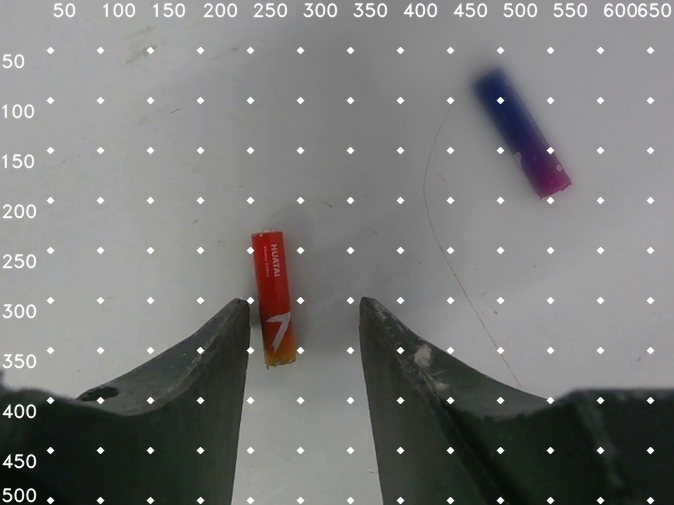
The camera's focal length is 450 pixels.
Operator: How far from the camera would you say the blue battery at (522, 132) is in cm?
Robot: It's about 14.6 cm away.
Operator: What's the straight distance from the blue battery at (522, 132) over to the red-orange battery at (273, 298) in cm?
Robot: It comes to 9.5 cm.
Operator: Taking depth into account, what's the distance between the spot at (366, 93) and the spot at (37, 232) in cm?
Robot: Close to 12.2 cm.
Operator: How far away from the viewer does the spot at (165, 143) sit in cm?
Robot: Somewhere near 14.9 cm.
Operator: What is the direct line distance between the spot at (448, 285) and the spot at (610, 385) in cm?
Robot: About 6.5 cm apart.
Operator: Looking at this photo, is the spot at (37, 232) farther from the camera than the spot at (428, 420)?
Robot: Yes
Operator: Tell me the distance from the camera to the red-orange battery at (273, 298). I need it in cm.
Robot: About 14.6 cm.
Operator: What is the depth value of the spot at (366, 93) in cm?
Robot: Somewhere near 15.1 cm.
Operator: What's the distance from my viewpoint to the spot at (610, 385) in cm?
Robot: Its depth is about 15.9 cm.
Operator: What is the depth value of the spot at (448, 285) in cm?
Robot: Roughly 15.5 cm.
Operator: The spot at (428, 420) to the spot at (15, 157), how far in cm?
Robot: About 15.9 cm.
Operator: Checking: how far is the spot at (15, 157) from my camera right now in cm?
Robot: Maybe 14.7 cm.
